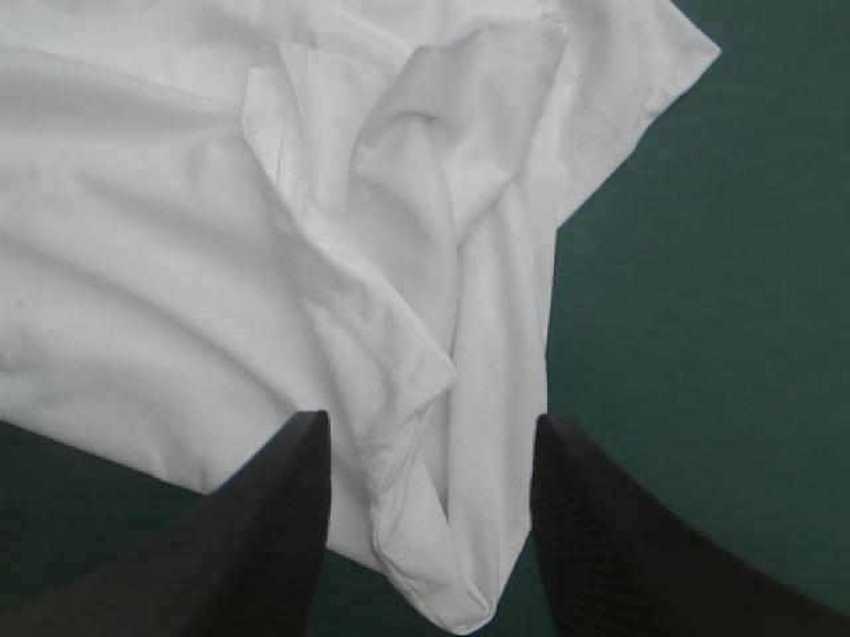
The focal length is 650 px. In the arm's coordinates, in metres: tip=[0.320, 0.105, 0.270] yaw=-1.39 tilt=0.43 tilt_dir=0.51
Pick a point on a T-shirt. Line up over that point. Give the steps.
T-shirt: pixel (399, 264)
Going straight down, the gripper lands at: (481, 377)
Error right in the image ≈ -0.040 m
Error up in the image ≈ 0.052 m
Image right, in the arm's axes = (cos(yaw), sin(yaw)) = (cos(-1.39), sin(-1.39)) = (0.180, -0.984)
Image up, in the arm's axes = (-sin(yaw), cos(yaw)) = (0.984, 0.180)
Move = error right · image right + error up · image up = -0.040 · (0.180, -0.984) + 0.052 · (0.984, 0.180) = (0.044, 0.049) m
Goal = tip + move = (0.320, 0.105) + (0.044, 0.049) = (0.364, 0.154) m
Distance to move = √(0.044² + 0.049²) = 0.066 m
Lined up already (within 0.02 m)? 0.066 ≥ 0.02, so no
